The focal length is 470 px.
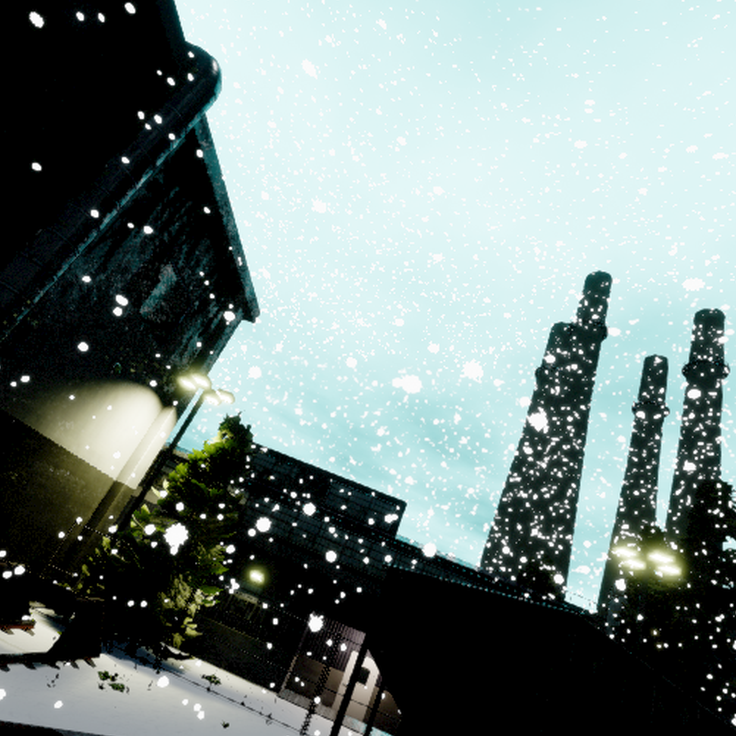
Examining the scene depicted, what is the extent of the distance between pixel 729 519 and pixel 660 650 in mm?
11533

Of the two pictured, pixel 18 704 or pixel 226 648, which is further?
pixel 226 648

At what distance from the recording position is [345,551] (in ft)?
72.4

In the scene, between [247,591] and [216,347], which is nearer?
[247,591]

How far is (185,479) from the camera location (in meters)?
19.6

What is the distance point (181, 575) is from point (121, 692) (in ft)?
19.7

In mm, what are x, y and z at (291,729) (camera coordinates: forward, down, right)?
(14673, 11816, -2493)

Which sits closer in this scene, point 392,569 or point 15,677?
point 392,569

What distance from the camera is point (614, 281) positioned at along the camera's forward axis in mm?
9917

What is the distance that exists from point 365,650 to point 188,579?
13.1 meters

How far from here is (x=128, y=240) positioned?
16081mm

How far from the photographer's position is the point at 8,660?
1007 centimetres

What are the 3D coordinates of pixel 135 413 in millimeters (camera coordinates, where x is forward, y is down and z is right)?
(19589, 1933, -9565)

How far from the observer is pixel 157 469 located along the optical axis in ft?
61.9

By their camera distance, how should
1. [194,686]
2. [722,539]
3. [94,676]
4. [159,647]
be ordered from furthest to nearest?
[722,539] → [159,647] → [194,686] → [94,676]

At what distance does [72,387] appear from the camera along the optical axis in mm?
15753

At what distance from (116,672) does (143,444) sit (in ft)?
31.1

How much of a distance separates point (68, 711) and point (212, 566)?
817cm

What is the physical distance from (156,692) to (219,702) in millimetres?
2455

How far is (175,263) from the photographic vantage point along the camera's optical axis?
62.0 ft

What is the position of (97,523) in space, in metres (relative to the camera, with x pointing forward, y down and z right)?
(18.82, 6.30, -10.85)

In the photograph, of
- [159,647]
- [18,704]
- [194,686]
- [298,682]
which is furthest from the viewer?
[298,682]

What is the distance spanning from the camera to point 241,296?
77.1 feet
